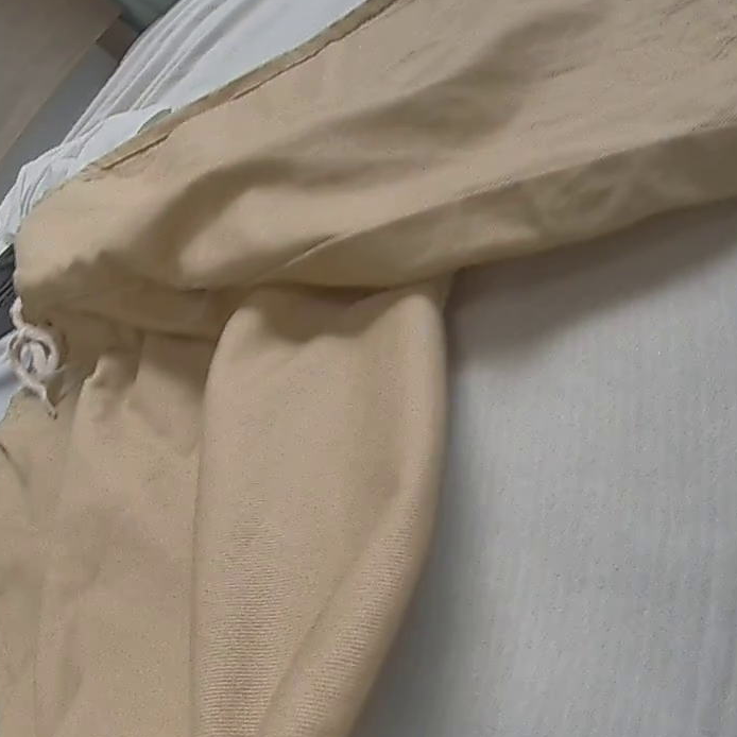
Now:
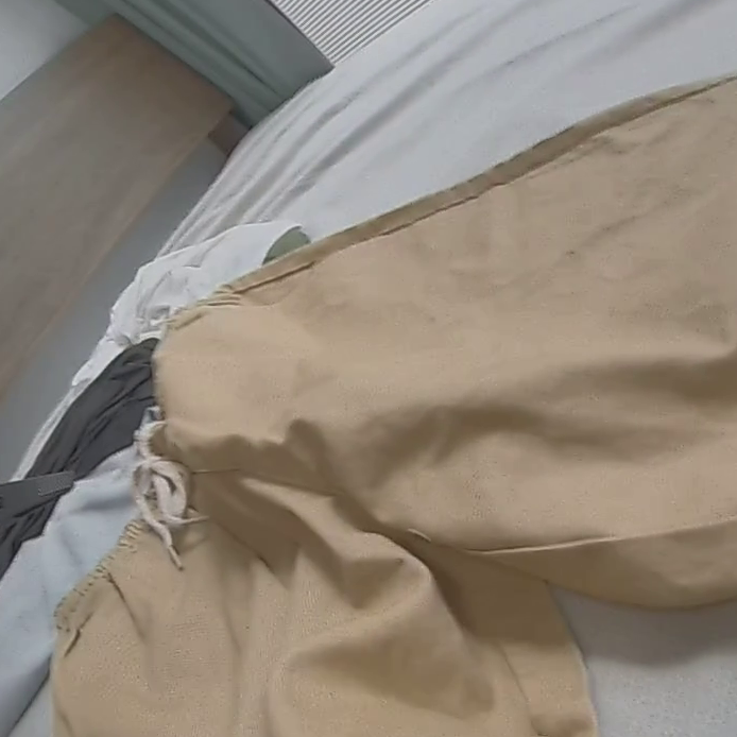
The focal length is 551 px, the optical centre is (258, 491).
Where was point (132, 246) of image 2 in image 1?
[24, 158]
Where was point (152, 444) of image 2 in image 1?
[23, 314]
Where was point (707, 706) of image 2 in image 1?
[463, 394]
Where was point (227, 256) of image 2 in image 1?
[101, 143]
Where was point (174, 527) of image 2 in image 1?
[48, 382]
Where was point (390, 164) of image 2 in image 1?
[253, 41]
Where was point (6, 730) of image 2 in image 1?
out of view
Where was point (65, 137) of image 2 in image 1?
out of view
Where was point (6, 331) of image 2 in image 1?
out of view
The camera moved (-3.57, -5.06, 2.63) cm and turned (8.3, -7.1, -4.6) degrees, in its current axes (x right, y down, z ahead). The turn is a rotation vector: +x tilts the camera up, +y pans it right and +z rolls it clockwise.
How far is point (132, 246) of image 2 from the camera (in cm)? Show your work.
In image 1: (24, 158)
Lens distortion: too large to triangulate
Depth by eye: about 114.5 cm
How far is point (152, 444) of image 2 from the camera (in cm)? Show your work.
In image 1: (23, 314)
Lens distortion: too large to triangulate
Depth by eye: about 36.6 cm
